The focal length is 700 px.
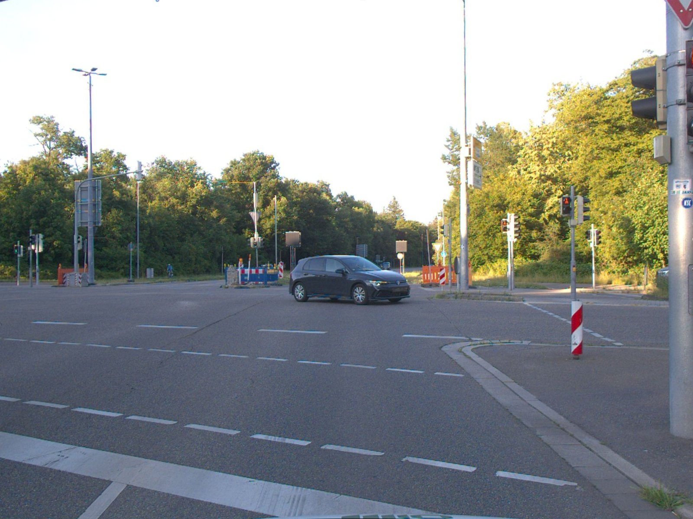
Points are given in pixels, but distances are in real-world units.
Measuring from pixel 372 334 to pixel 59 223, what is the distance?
5895 cm

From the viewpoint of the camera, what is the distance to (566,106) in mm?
65478

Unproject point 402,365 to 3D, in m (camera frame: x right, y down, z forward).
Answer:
(0.77, 1.39, 9.61)

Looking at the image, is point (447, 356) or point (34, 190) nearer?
point (447, 356)

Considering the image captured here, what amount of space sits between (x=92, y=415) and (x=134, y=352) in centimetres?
449

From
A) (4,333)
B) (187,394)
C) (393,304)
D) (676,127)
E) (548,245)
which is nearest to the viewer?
(676,127)

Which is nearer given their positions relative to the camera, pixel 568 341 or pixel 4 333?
pixel 568 341

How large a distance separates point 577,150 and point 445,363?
59.1 metres

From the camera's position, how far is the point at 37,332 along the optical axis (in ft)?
47.7

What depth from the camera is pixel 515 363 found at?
9892 mm

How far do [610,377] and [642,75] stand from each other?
3821 millimetres

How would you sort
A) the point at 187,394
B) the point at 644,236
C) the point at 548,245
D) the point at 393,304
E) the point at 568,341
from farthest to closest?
1. the point at 548,245
2. the point at 644,236
3. the point at 393,304
4. the point at 568,341
5. the point at 187,394

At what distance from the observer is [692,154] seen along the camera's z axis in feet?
19.2

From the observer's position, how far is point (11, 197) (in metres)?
74.3

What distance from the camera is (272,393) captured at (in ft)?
25.6

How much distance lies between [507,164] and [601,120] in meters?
23.0

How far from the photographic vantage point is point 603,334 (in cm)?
1314

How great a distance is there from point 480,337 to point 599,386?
15.9 ft

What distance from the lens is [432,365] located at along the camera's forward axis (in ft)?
31.5

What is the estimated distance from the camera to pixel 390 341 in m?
12.2

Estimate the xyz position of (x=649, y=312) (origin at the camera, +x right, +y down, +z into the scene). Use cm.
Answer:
(727, 122, 1661)

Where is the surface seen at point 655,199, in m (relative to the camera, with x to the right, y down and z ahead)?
(18.37, -3.42, 41.25)

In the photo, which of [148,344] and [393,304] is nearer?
[148,344]
